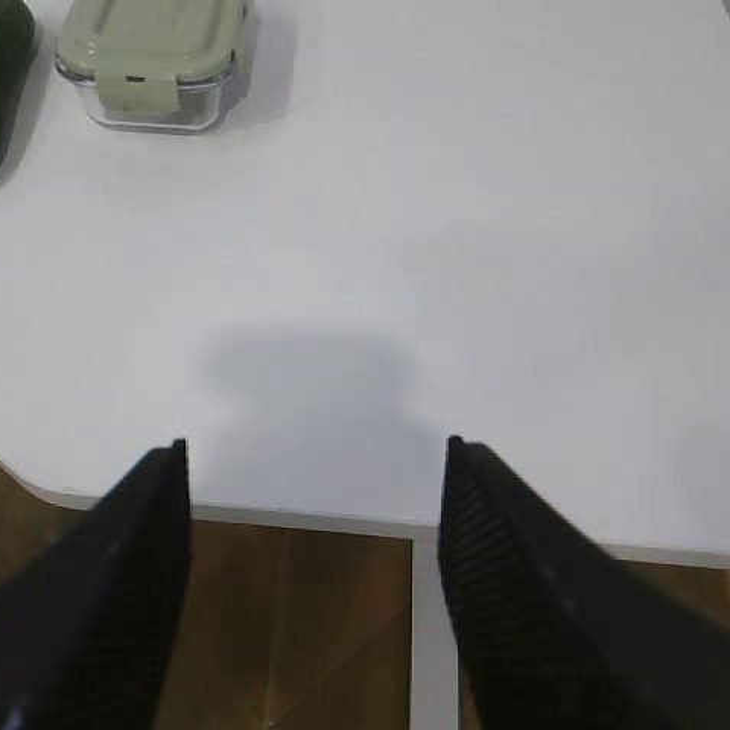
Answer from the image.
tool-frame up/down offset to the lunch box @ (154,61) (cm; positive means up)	4.0
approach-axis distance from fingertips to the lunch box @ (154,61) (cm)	35.0
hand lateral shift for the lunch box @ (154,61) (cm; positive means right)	-8.3
